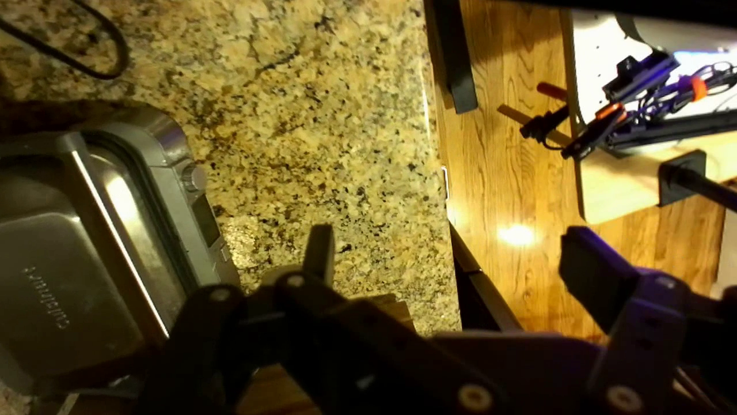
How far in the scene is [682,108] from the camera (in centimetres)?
63.7

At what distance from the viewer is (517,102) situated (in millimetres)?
1598

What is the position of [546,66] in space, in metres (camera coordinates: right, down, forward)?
(0.640, -0.520, 1.548)

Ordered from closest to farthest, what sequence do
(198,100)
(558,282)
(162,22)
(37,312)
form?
(37,312), (162,22), (198,100), (558,282)

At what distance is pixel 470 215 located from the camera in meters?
1.81

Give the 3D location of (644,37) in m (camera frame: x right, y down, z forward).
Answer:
(0.360, -0.226, 0.559)

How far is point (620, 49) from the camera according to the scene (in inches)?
23.25

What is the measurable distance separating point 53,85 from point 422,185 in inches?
18.78

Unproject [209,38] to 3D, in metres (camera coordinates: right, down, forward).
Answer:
(-0.191, -0.200, 0.497)

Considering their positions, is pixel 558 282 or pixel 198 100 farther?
pixel 558 282

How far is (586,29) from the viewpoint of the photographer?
0.57 meters

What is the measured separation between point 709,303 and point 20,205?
51.0cm

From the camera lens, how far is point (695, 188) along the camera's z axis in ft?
2.25

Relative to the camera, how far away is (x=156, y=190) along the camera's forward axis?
1.574 ft

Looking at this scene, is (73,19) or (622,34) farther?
(622,34)

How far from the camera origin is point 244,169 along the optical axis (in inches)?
22.46

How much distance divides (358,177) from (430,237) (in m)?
0.16

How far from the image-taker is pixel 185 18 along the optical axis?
48.5cm

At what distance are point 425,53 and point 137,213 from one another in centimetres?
39.0

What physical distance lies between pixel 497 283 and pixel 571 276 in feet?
6.42

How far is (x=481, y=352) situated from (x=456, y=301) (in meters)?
0.67

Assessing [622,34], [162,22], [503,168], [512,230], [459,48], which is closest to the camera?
[162,22]

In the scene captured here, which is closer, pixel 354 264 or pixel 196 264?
pixel 196 264
